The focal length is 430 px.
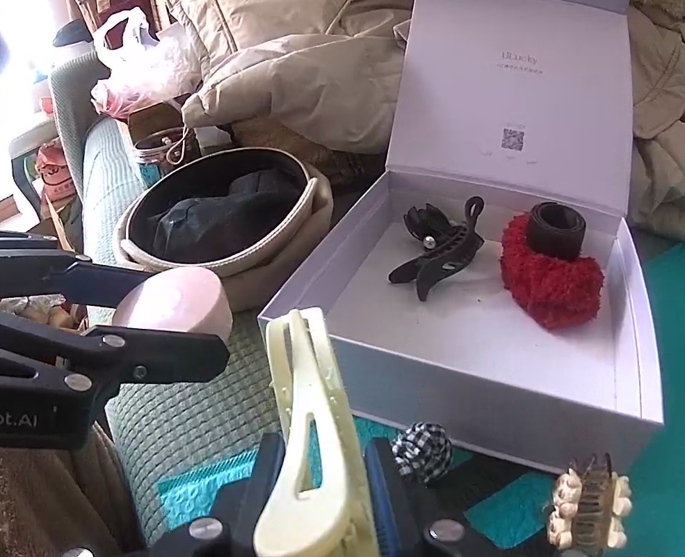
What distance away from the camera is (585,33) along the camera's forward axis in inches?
12.67

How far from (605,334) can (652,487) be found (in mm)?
125

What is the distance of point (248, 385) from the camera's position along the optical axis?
0.885 feet

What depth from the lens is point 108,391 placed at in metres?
0.11

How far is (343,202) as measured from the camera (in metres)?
0.46

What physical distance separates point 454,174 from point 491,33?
160mm

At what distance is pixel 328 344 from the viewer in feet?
0.45

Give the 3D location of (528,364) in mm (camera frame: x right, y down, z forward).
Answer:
(126, 55, 265)

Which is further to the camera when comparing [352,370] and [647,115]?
[647,115]

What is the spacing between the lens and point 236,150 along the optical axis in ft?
1.47

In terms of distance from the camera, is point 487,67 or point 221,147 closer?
point 487,67

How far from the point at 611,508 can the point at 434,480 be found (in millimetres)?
98

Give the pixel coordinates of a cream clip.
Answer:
[318,480]

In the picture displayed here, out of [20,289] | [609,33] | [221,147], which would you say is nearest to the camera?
[20,289]

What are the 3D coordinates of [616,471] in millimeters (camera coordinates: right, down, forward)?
(153, 99, 181)

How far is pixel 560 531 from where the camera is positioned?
151 millimetres

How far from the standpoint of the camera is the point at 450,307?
12.39 inches

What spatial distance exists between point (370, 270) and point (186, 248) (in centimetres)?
15.0
